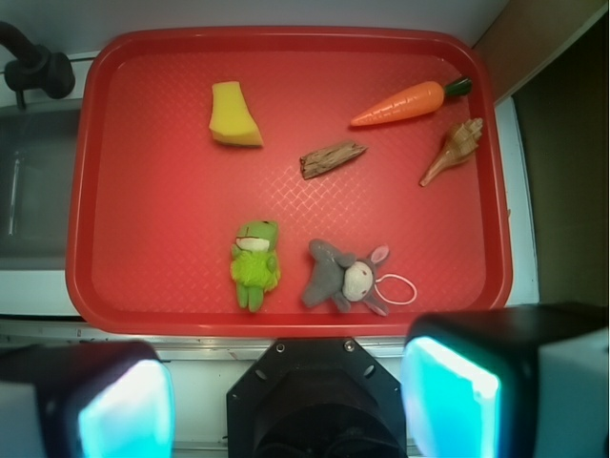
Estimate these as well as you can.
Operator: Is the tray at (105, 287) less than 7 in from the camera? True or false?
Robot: false
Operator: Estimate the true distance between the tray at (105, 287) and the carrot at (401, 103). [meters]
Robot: 0.33
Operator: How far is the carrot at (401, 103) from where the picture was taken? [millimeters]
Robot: 294
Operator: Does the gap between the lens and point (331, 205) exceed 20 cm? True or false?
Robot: true
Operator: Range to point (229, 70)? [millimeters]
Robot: 313
